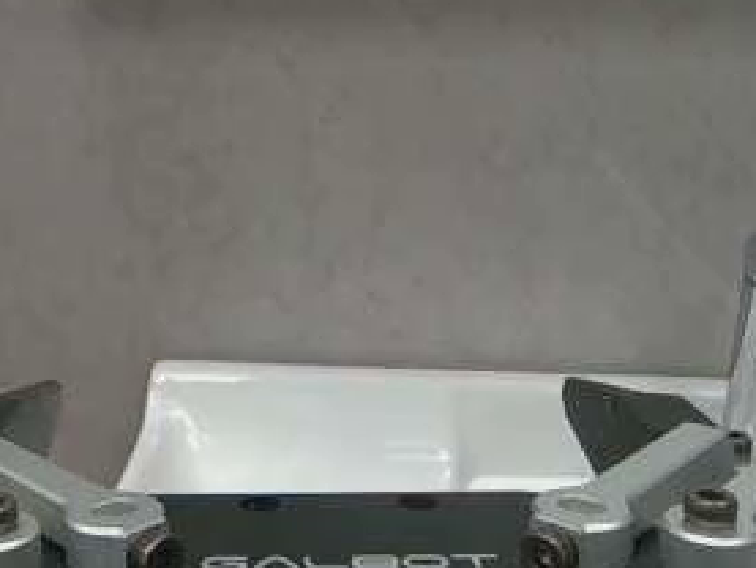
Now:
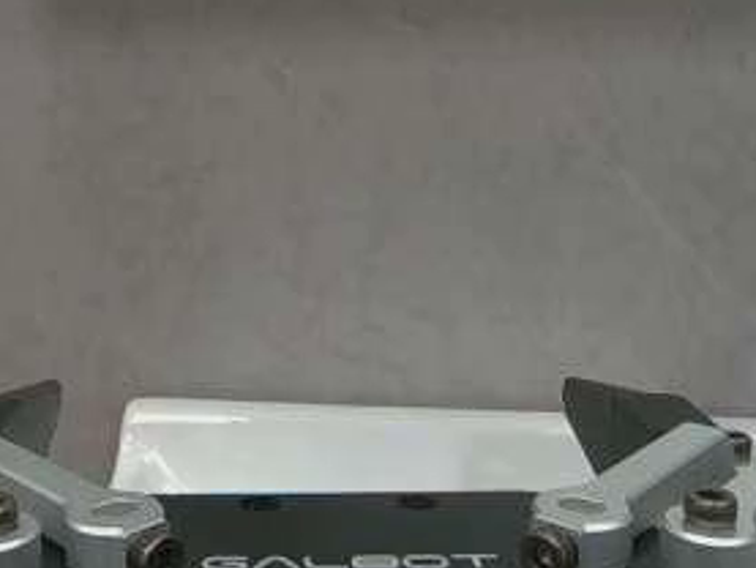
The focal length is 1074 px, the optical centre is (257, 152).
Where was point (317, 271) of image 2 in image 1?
[326, 245]
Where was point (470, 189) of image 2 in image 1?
[464, 170]
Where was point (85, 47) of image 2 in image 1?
[117, 42]
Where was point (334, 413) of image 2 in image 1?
[341, 374]
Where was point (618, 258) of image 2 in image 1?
[598, 232]
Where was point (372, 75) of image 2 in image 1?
[376, 67]
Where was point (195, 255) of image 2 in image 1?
[215, 230]
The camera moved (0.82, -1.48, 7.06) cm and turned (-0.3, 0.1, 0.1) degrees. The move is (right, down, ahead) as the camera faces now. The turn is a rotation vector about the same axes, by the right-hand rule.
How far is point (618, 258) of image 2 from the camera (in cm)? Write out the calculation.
Same point in image 1: (598, 232)
Lens distortion: small
Corrected for the turn = (598, 232) rotated by (0.3, -0.1, -0.1) degrees = (596, 226)
Parallax in y = 226 - 258 = -32 px
Pixels from centre = 226 - 152 = 74 px
Depth = (focal length * move down - pixels from centre * move ahead) / parallax = (1074 * (-1.48) - 74 * 7.06) / (-32) = (-1589.52 - 522.44) / (-32) = -2111.96 / (-32) = 66.0 cm
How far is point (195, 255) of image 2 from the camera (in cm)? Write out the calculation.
Same point in image 1: (215, 230)
Lens distortion: small
Corrected for the turn = (215, 230) rotated by (0.3, -0.1, -0.1) degrees = (213, 224)
Parallax in y = 224 - 255 = -31 px
Pixels from centre = 224 - 152 = 72 px
Depth = (focal length * move down - pixels from centre * move ahead) / parallax = (1074 * (-1.48) - 72 * 7.06) / (-31) = (-1589.52 - 508.32) / (-31) = -2097.84 / (-31) = 67.7 cm
